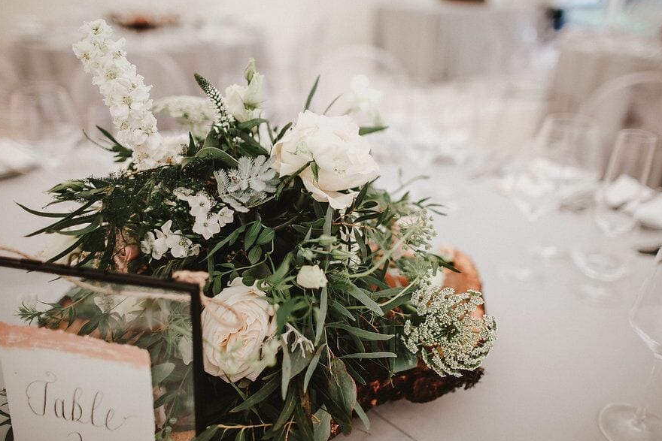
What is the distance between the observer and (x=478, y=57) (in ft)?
19.1

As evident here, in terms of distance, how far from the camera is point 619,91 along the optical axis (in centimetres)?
250

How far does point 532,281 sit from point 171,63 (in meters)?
2.52

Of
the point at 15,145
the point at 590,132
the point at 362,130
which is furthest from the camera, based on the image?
the point at 15,145

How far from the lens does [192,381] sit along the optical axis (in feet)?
1.68

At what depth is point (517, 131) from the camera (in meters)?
4.60

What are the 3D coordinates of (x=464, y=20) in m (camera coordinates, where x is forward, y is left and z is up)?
(5.49, -1.63, 2.44)

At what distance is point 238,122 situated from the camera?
651 millimetres

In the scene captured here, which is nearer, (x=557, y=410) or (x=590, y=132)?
(x=557, y=410)

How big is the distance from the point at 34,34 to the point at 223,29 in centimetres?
131

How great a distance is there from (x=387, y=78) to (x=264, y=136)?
18.6 ft

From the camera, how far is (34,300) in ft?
1.72

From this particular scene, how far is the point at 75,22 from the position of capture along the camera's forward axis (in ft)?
11.9

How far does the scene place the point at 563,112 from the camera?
143 inches

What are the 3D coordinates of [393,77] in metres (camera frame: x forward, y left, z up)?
(4.67, -0.65, 1.48)

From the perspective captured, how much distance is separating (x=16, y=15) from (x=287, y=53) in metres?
3.27

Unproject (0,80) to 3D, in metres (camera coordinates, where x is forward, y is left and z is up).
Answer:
(3.68, 2.61, 1.11)

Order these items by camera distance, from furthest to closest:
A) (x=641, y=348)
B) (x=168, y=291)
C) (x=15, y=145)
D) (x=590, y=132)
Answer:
(x=15, y=145), (x=590, y=132), (x=641, y=348), (x=168, y=291)

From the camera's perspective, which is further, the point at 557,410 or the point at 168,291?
the point at 557,410

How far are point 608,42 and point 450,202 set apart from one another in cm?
318

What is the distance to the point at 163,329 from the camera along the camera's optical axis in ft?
1.66

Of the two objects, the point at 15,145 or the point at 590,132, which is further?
the point at 15,145

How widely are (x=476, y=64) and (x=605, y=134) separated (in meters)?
4.18
